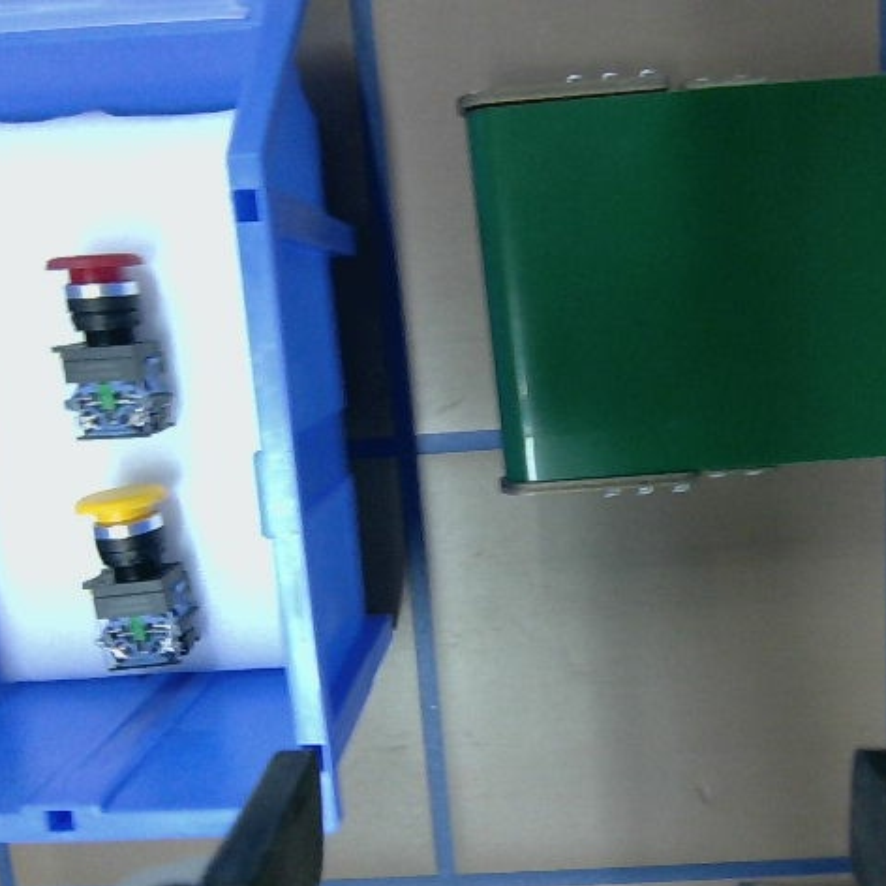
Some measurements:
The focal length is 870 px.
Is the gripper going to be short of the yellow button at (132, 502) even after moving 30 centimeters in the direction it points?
no
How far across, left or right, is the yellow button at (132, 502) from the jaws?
18.6 centimeters left
